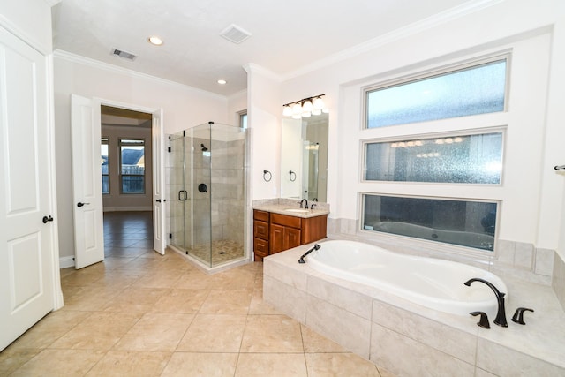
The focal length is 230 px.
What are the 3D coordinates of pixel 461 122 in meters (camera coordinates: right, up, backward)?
(1.78, 0.66, -2.29)

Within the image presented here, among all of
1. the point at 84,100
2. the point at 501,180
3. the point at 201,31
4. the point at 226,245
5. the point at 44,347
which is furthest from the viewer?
the point at 226,245

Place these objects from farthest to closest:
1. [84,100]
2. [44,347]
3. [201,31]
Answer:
[84,100], [201,31], [44,347]

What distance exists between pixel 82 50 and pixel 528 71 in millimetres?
4837

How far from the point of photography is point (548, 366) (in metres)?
1.09

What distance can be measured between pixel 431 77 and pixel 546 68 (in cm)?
87

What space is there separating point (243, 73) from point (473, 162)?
323 centimetres

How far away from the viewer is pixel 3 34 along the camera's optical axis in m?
1.61

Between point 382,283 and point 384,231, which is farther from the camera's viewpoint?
point 384,231

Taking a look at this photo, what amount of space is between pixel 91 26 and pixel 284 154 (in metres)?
2.72

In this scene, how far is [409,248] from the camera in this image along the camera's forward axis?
2.54 metres

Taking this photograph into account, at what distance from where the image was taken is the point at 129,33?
2584 mm

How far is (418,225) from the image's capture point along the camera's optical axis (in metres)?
2.68

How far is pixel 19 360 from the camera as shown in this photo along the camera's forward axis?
1.56 m

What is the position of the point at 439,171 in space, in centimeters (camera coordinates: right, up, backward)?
(170, 18, -250)

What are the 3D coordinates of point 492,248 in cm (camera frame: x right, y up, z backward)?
(202, -58, -222)

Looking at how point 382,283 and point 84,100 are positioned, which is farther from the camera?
point 84,100

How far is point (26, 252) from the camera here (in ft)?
5.98

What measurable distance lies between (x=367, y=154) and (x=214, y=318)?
8.40 feet

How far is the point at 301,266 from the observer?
2.14 m

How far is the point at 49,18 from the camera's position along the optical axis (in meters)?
2.03

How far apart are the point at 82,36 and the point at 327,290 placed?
3795 mm

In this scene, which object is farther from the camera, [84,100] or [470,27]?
[84,100]
